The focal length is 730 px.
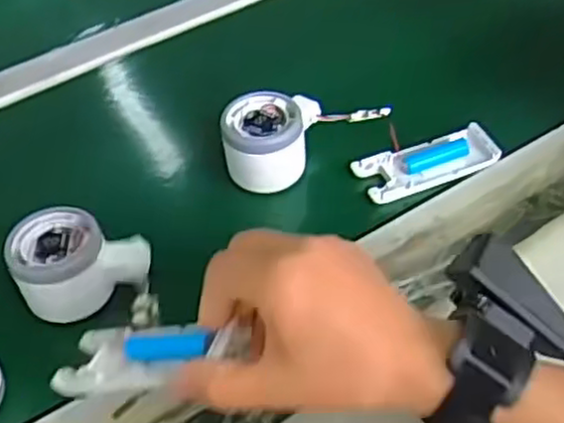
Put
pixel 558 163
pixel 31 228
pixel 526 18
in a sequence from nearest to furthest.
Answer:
pixel 31 228, pixel 558 163, pixel 526 18

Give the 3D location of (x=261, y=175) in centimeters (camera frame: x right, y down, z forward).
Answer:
(-1.5, -2.6, 53.4)

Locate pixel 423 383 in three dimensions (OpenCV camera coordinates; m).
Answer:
(0.062, 0.075, 0.318)

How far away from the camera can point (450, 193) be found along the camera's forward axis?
0.522 meters

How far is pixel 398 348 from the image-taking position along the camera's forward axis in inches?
12.62

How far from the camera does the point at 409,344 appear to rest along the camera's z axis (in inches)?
12.67

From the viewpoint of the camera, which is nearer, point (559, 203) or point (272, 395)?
point (272, 395)

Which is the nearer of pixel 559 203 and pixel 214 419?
pixel 214 419

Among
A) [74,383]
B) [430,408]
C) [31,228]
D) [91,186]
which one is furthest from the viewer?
[91,186]

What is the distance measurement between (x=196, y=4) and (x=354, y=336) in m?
0.481

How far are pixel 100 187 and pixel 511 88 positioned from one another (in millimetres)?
495

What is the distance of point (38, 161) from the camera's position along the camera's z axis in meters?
0.648

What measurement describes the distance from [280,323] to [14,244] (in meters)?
0.214

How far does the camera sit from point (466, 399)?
0.315 meters

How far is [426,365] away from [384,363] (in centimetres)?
1.8

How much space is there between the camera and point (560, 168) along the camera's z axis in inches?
20.61

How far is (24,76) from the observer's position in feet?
2.123

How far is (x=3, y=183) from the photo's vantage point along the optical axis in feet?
2.118

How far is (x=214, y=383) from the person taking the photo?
33.9 centimetres

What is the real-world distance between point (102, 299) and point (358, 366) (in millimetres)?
224

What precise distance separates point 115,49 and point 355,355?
1.450 feet

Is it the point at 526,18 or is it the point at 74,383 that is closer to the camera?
the point at 74,383

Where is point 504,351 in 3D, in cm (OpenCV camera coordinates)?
(9.7, 6.1, 31.8)
